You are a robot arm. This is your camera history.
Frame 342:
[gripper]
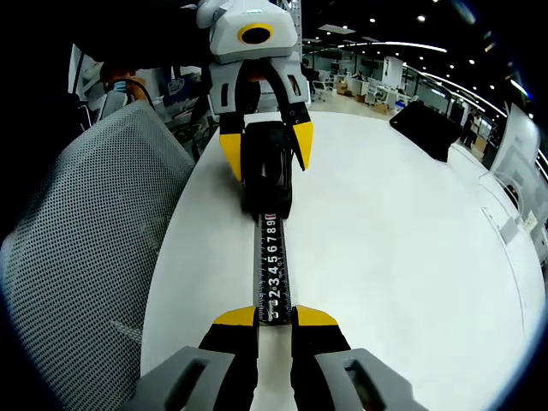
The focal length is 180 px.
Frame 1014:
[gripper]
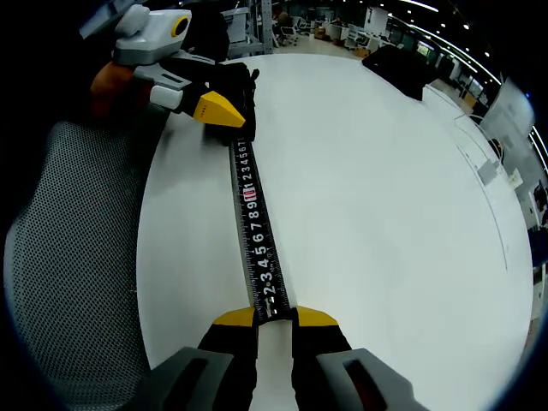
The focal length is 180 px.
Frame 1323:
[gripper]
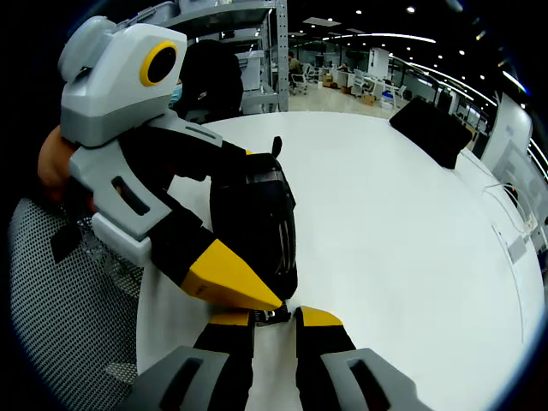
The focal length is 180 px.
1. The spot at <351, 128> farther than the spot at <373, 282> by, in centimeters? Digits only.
21.5
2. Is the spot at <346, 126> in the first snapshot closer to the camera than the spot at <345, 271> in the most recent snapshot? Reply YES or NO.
NO
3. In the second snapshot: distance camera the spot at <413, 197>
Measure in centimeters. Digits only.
16.5
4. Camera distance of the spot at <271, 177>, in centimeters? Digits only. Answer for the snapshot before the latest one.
17.3
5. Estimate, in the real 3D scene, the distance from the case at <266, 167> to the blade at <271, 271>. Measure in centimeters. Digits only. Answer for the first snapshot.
8.7
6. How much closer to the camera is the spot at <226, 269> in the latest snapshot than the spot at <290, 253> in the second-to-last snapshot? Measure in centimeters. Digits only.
6.8
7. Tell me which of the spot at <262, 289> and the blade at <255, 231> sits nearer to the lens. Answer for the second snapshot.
spot at <262, 289>
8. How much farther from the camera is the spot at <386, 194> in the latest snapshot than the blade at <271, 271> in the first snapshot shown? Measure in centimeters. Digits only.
7.1
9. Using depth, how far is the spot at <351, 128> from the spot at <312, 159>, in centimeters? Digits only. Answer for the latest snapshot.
19.0
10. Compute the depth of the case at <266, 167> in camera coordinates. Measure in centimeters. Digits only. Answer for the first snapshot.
15.4
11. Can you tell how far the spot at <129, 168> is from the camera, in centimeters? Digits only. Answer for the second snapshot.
18.0
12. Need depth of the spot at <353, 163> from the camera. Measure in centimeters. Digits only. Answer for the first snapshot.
26.2
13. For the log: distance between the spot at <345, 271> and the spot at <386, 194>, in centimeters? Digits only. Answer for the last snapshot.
13.0
